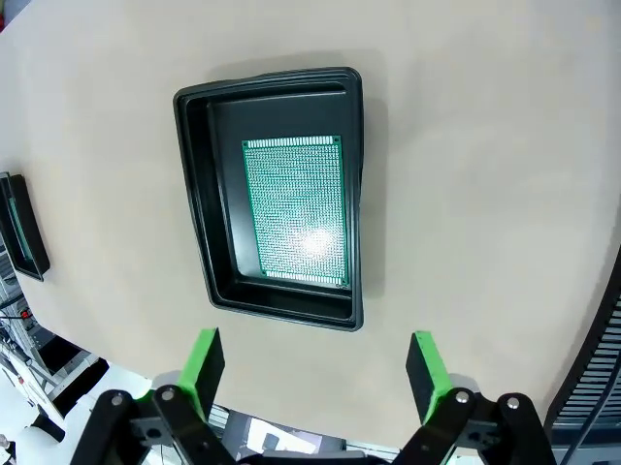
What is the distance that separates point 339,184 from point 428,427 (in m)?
0.194

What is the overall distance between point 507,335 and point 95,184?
448mm

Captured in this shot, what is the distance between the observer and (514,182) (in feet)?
0.675

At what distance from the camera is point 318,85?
0.213 m

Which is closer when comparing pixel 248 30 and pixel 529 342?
pixel 248 30

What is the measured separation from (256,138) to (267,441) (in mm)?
590

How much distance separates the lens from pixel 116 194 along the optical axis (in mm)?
336

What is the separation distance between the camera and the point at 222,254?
298 millimetres

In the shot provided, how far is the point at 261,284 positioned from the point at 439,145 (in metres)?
0.192

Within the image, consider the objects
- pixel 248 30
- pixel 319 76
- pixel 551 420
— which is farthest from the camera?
pixel 551 420

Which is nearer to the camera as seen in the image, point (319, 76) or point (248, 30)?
point (319, 76)

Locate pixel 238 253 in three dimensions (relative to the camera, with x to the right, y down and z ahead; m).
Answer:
(-0.065, 0.010, 0.308)

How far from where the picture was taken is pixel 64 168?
1.161 ft

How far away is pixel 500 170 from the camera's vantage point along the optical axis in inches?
8.12

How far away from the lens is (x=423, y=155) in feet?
0.726

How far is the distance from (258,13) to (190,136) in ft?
0.350

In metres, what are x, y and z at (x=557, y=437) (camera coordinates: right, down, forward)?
(0.238, 0.189, 0.234)

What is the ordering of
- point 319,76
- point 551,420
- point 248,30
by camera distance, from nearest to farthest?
1. point 319,76
2. point 248,30
3. point 551,420

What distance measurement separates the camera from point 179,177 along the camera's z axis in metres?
0.297

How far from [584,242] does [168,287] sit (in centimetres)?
40.2

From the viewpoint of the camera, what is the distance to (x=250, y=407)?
1.351 feet

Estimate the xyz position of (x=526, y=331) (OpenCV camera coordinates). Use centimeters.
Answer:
(18.1, 7.5, 24.5)

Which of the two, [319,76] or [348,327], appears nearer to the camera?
[319,76]
